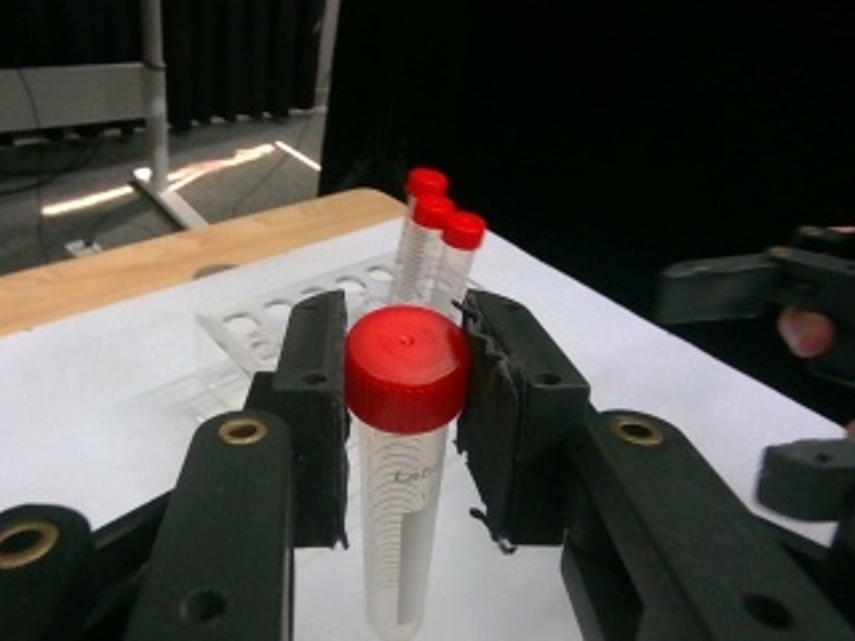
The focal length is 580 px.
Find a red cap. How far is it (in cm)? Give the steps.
Location: (407, 345)
Edge pixels: (407, 305), (407, 434)
Apparent size = 434 − 305 = 129 px
True size ≈ 2.1 cm
Depth = focal length × true size / apparent size = 580 × 2.1 / 129 = 9.4 cm
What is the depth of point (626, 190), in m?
0.993
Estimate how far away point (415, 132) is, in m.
1.476
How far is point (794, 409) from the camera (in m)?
0.408
